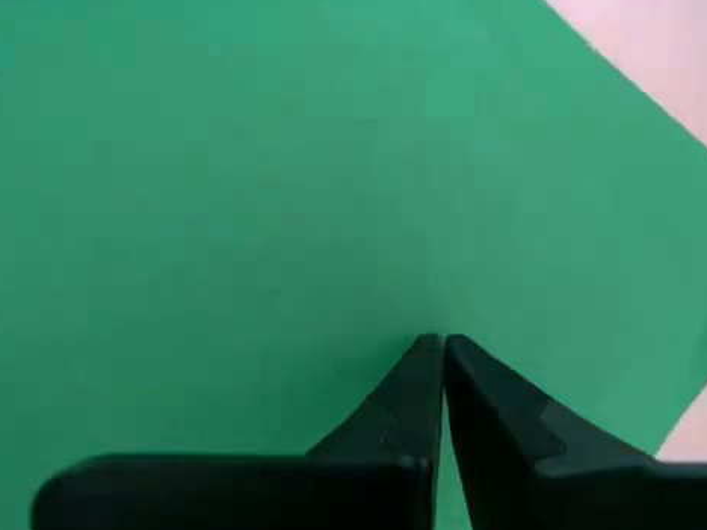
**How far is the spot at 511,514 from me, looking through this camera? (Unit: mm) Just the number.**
59

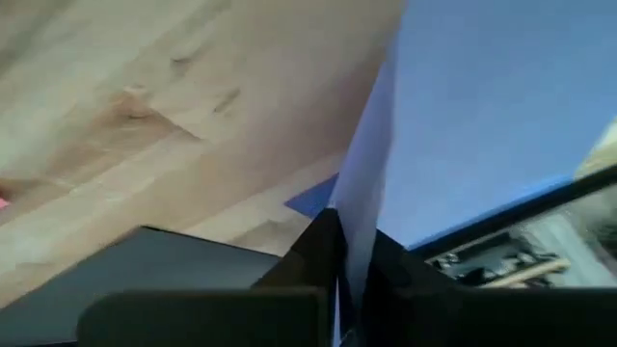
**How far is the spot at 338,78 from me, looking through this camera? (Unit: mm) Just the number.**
125

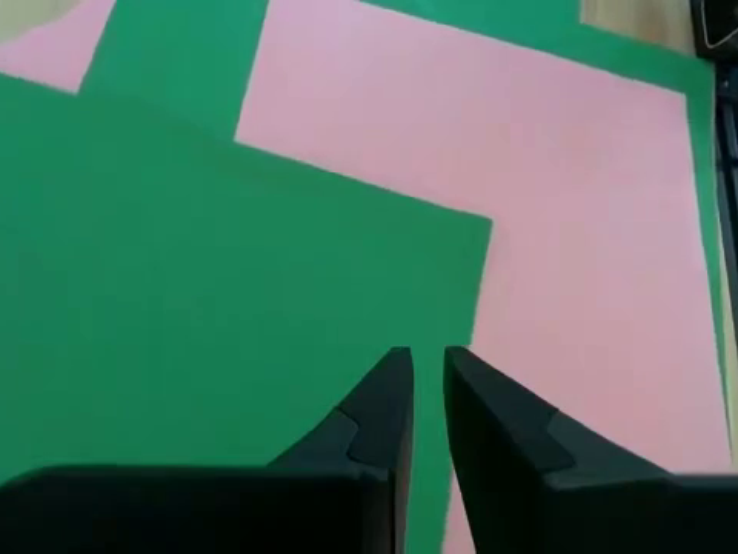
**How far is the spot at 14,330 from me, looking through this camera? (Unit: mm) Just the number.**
173

